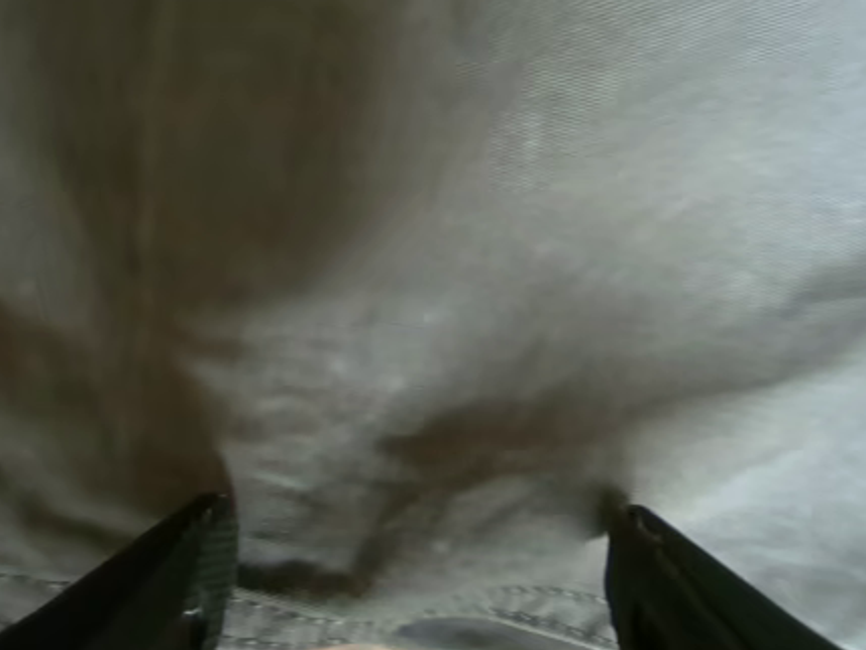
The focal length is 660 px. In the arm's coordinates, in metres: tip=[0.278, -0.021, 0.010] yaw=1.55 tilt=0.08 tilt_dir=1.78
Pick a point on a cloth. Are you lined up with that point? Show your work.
Cloth: pixel (426, 237)
Where the gripper would land: (413, 466)
Error right in the image ≈ 0.002 m
Error up in the image ≈ 0.039 m
Image right, in the arm's axes = (cos(yaw), sin(yaw)) = (cos(1.55), sin(1.55)) = (0.021, 1.000)
Image up, in the arm's axes = (-sin(yaw), cos(yaw)) = (-1.000, 0.021)
Move = error right × image right + error up × image up = 0.002 × (0.021, 1.000) + 0.039 × (-1.000, 0.021) = (-0.039, 0.003) m
Target = tip + move = (0.278, -0.021) + (-0.039, 0.003) = (0.239, -0.018) m
Distance to move = √((-0.039)² + 0.003²) = 0.039 m
Lined up (within 0.02 m)? 0.039 ≥ 0.02, so no
